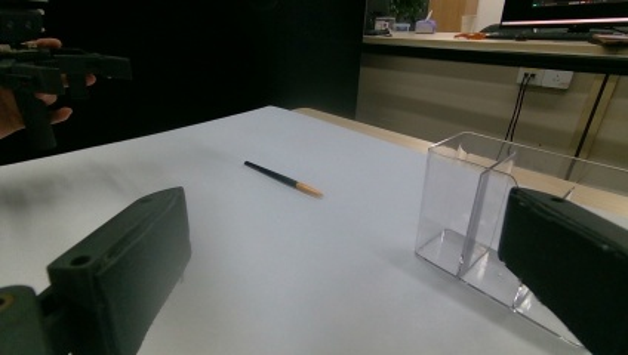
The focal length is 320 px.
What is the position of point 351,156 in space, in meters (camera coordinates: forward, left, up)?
(0.484, -0.057, 0.031)

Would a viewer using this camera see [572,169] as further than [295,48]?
No

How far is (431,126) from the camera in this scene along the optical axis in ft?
5.487

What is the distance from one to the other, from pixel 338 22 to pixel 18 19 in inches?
48.07

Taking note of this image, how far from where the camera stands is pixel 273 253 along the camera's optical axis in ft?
0.953

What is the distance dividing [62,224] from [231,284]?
0.221 meters

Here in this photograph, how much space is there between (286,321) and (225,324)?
0.043 m

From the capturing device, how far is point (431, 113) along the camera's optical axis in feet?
5.403

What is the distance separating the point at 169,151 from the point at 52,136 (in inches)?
6.12

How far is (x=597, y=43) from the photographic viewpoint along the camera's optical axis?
1.138 meters

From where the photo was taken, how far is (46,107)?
36.6 cm

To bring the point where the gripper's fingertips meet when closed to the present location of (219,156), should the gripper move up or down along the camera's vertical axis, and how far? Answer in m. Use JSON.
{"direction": "up", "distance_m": 0.038}

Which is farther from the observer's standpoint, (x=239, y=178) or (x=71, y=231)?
(x=239, y=178)

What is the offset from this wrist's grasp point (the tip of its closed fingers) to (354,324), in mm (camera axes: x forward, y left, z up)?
(109, -20, -96)

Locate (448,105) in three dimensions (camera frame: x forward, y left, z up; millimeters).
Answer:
(1571, -659, 347)

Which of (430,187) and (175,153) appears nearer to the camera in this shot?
(430,187)

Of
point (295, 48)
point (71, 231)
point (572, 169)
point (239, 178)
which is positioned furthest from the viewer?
point (295, 48)

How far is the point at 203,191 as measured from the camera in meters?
0.396

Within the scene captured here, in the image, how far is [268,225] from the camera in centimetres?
33.0

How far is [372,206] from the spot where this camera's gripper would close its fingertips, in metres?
0.253

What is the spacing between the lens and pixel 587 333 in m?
0.065

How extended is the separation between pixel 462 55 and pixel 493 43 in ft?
1.017

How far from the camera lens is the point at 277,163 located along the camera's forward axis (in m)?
0.464

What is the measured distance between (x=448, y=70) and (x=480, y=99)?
0.679ft

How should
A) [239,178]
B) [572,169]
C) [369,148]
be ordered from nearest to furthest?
[572,169], [239,178], [369,148]

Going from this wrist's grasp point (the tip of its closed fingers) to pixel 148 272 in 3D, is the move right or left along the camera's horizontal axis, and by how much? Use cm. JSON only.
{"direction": "left", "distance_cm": 4.2}

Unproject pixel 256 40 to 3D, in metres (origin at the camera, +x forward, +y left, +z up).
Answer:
(1.157, 0.204, 0.490)
